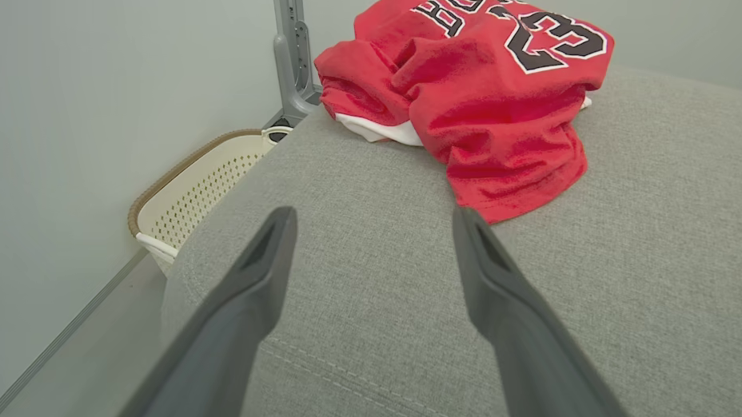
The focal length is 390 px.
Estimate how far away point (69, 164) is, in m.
0.470
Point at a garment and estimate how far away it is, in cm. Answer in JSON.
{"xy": [484, 95], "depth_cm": 27.3}
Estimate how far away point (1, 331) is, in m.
0.434
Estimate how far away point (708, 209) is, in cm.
26.4
